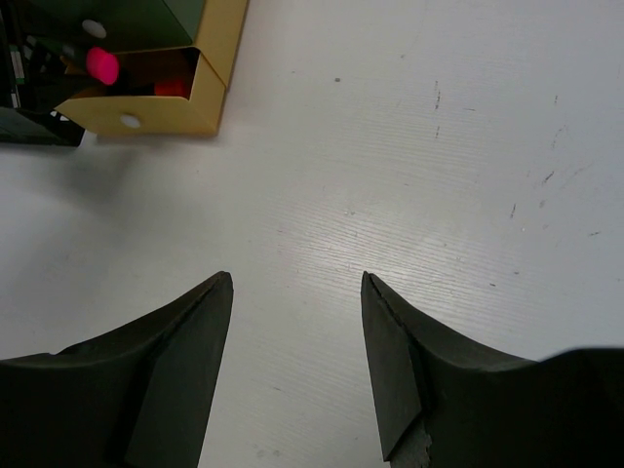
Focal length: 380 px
Query: Work out how far the spot at <446, 439> is from the camera's viewpoint. [millimeters] Number only.
Result: 64
Query: From the camera, how far is the spot at <338, 288>? [millimeters] Number only.
Result: 356
Query: Which is closer: the spot at <547, 315>, the spot at <498, 130>?
Result: spot at <547, 315>
Query: How far away does the spot at <21, 179> sit from the point where this was shot? [millimeters] Number only.
Result: 507
Query: Do you think the spot at <578, 323> or the spot at <464, 365> is closer to the camera?
Result: spot at <464, 365>
